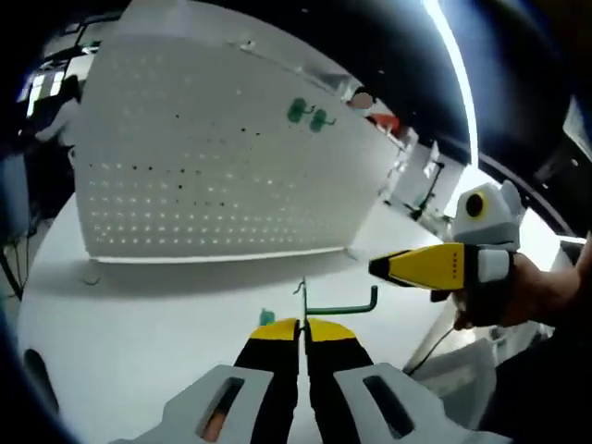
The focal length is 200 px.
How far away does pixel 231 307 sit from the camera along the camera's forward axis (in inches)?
11.70

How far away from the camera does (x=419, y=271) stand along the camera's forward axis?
0.087m

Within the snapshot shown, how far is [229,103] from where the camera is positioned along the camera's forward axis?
0.228 metres

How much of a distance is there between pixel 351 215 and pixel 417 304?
35.1 cm

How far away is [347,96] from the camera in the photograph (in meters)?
2.420

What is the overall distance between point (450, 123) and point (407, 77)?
151.5 cm

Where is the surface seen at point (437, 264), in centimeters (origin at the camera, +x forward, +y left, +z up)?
(8.4, -7.4, -2.0)

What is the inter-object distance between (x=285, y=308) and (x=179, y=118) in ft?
1.168

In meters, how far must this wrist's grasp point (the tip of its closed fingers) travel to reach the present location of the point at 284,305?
0.245

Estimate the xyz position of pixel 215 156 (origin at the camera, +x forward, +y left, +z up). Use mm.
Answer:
(266, 125, 104)

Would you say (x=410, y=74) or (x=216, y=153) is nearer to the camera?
(x=216, y=153)

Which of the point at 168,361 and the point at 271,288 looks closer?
the point at 168,361

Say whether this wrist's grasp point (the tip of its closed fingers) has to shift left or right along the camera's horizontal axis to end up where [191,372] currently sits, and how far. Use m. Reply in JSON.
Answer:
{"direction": "left", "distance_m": 0.136}

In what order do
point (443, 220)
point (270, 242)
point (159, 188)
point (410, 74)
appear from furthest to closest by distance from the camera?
point (443, 220), point (410, 74), point (270, 242), point (159, 188)

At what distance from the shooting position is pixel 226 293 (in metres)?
0.318

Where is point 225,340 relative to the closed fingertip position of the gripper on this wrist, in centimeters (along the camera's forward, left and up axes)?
(11.4, 10.5, -11.8)

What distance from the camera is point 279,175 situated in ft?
1.144

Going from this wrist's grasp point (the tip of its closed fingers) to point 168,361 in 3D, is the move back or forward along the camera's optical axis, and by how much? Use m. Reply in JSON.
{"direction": "forward", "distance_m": 0.044}

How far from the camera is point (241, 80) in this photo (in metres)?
0.215

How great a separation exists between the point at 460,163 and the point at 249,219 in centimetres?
572.3

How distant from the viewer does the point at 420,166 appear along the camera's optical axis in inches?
167.04

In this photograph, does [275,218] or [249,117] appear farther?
[275,218]

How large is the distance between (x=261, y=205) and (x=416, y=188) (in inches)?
200.47

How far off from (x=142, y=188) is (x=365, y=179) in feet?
1.640

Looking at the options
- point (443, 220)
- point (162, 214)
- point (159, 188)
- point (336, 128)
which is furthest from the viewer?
point (443, 220)

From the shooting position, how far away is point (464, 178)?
11.925 ft

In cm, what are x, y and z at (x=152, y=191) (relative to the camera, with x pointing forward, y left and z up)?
(23.4, 22.1, 5.1)
